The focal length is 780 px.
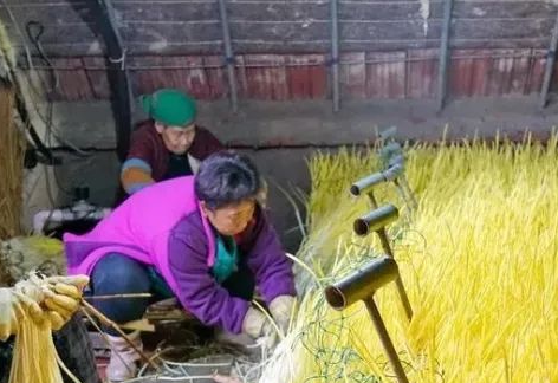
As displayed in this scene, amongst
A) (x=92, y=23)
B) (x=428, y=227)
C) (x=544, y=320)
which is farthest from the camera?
(x=92, y=23)

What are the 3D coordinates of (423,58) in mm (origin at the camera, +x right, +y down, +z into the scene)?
(963, -872, 5205)

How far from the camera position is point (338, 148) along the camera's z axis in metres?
5.33

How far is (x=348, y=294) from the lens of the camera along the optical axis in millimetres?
1172

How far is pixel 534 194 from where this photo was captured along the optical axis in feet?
9.93

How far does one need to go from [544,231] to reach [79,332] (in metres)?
1.46

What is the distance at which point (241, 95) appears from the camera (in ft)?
17.7

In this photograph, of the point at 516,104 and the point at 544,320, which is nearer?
the point at 544,320

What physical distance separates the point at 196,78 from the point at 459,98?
1.77 meters

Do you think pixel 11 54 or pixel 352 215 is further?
pixel 11 54

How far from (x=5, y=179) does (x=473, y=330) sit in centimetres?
354

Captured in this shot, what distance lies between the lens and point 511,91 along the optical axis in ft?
17.5

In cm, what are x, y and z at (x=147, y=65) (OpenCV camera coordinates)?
(-83, -79, 526)

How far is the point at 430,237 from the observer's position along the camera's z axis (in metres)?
2.64

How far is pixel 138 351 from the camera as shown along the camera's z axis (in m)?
3.13

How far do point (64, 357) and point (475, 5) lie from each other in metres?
3.67

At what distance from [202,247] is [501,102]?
9.92 feet

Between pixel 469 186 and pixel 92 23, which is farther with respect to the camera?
pixel 92 23

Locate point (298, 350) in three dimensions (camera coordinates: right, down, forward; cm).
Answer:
(6, 48, 234)

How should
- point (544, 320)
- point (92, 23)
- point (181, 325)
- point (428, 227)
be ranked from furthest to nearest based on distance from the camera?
point (92, 23)
point (181, 325)
point (428, 227)
point (544, 320)

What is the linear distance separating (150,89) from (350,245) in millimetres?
2903

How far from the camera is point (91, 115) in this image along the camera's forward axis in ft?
17.6

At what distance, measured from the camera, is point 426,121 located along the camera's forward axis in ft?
17.5
